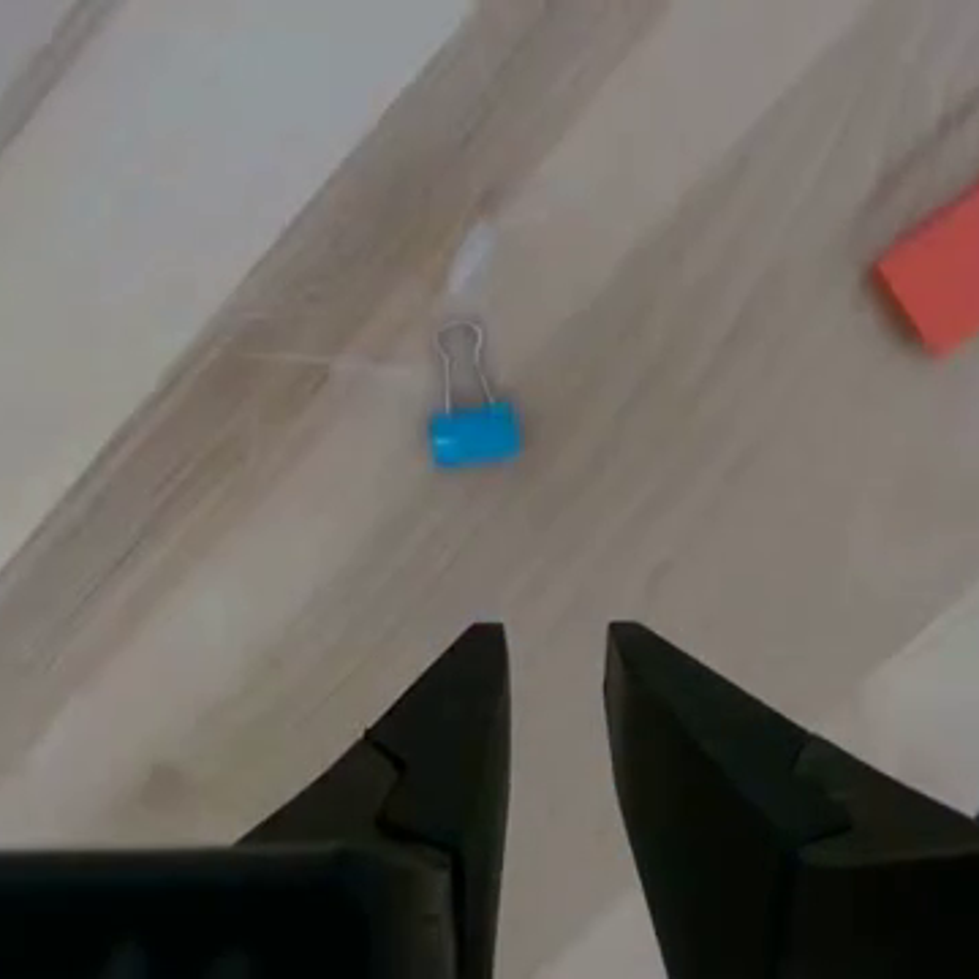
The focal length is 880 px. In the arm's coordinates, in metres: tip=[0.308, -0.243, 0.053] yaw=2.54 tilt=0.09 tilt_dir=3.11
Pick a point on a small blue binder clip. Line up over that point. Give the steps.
Small blue binder clip: at (471, 433)
Where the gripper would land: (499, 515)
Error right in the picture ≈ -0.005 m
Error up in the picture ≈ 0.017 m
Picture right, in the arm's axes = (cos(yaw), sin(yaw)) = (cos(2.54), sin(2.54)) = (-0.824, 0.566)
Picture up, in the arm's axes = (-sin(yaw), cos(yaw)) = (-0.566, -0.824)
Move = error right × picture right + error up × picture up = -0.005 × (-0.824, 0.566) + 0.017 × (-0.566, -0.824) = (-0.006, -0.017) m
Goal = tip + move = (0.308, -0.243) + (-0.006, -0.017) = (0.302, -0.260) m
Length of the move = √((-0.006)² + (-0.017)²) = 0.018 m
Lined up to begin with (within 0.02 m)? 0.018 < 0.02, so yes
